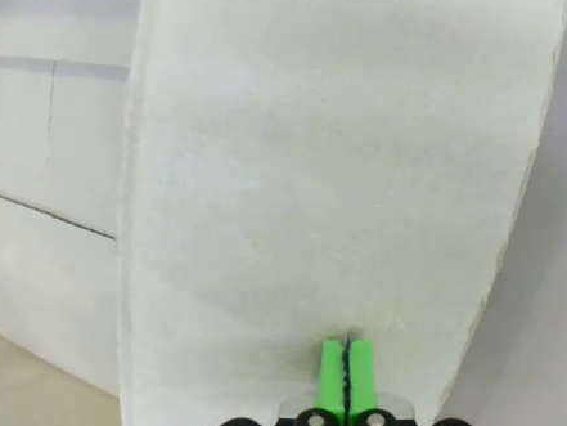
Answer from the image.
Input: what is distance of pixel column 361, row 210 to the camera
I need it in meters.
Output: around 0.115 m
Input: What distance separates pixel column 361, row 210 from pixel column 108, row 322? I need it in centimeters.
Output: around 22.2 cm
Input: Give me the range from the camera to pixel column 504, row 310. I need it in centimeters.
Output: around 20.6 cm
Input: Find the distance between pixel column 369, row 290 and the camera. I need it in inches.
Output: around 4.8 in
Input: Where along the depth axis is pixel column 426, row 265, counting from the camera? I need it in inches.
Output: around 4.6 in
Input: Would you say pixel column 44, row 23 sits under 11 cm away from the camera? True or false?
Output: false
